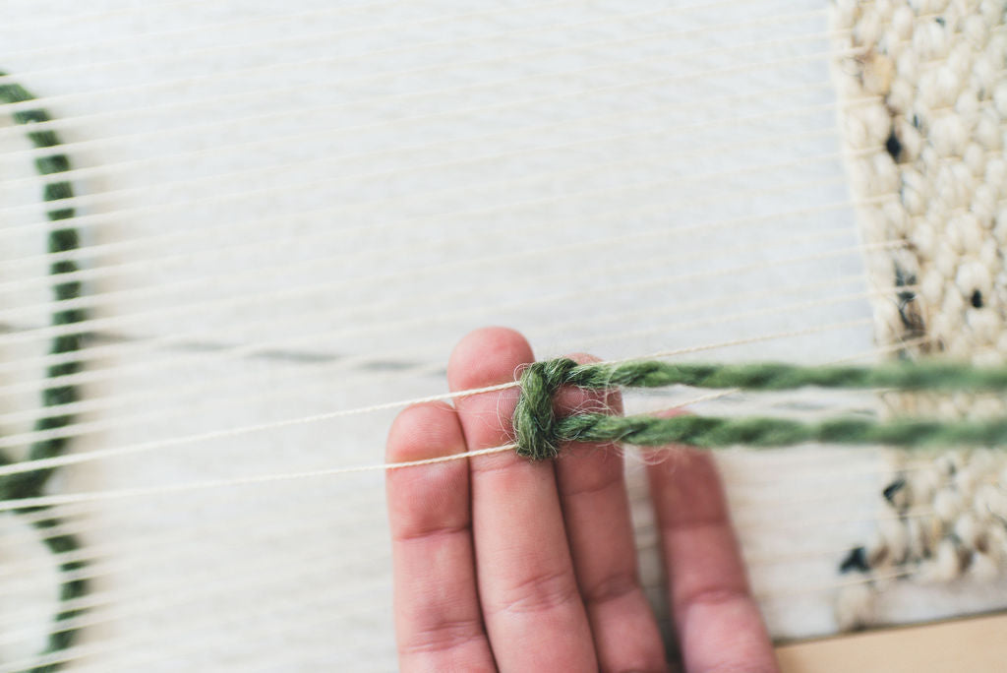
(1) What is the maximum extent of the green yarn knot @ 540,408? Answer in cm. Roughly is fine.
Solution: 2 cm.
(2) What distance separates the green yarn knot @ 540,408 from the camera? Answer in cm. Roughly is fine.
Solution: 15 cm.
